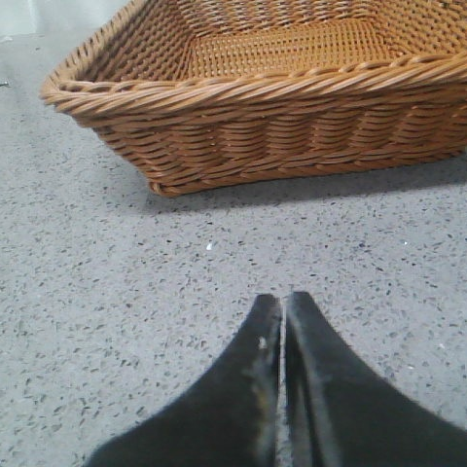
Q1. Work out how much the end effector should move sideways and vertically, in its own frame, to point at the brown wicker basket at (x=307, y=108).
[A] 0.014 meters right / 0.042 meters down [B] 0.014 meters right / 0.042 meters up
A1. B

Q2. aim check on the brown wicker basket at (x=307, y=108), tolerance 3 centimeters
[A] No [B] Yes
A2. A

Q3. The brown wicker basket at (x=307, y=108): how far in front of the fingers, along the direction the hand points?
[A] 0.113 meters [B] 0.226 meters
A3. A

